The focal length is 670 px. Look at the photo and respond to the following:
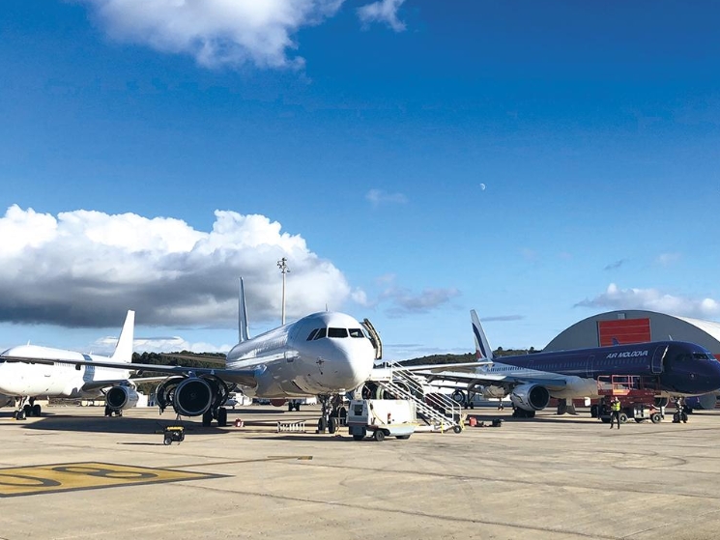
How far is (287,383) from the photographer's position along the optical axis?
26622mm

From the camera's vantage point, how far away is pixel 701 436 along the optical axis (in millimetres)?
25158

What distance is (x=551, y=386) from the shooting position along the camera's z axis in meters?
41.6

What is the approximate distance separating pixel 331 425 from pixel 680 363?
2157cm

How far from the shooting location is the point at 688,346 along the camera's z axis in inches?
1464

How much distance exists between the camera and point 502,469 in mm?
14426

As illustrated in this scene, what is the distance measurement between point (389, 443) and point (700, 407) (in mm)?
46755

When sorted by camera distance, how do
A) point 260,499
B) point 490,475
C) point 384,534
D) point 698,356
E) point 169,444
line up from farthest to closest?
1. point 698,356
2. point 169,444
3. point 490,475
4. point 260,499
5. point 384,534

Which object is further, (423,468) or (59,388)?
(59,388)

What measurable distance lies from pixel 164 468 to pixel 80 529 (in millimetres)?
6532

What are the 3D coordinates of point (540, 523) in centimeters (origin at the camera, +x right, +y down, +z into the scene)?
(231, 324, 858)

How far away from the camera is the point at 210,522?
869 centimetres

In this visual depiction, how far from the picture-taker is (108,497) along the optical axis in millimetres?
10664

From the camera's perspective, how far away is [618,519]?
8.79 meters

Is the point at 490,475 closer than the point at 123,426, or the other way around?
the point at 490,475

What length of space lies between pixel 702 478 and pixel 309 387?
49.7 feet

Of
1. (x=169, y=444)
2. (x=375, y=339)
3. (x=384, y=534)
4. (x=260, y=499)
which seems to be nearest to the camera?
(x=384, y=534)

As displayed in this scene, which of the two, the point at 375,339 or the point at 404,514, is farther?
the point at 375,339

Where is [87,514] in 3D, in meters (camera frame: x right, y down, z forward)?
(-3.72, 3.34, 9.28)

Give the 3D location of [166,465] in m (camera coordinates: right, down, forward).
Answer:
(-4.35, 4.40, 15.27)

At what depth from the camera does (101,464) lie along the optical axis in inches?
612

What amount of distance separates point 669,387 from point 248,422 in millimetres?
22959

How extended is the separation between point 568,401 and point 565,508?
115 ft
